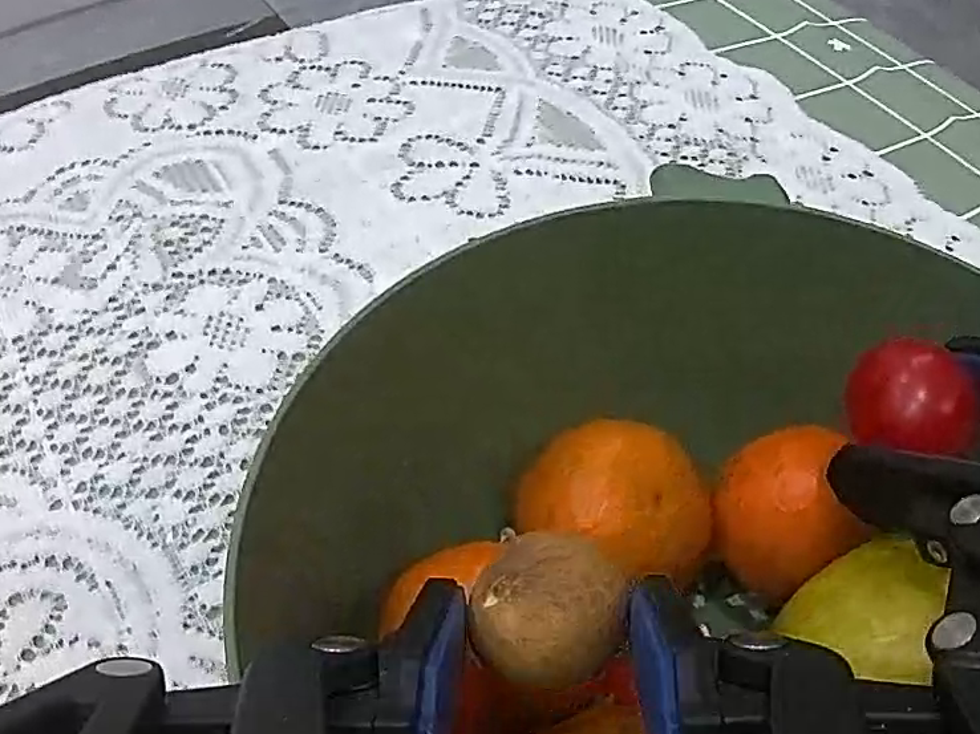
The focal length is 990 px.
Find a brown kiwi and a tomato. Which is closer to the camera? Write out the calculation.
Brown kiwi: pixel (550, 609), depth ≈ 14.5 cm
Tomato: pixel (912, 397), depth ≈ 18.8 cm
Compare the depths: 14.5 < 18.8
Closer to the camera: brown kiwi
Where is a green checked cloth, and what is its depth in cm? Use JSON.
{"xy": [952, 118], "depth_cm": 43.1}
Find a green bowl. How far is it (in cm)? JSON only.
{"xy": [421, 357], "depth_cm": 20.0}
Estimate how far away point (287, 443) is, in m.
0.17
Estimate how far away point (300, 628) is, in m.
0.16
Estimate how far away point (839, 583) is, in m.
0.20
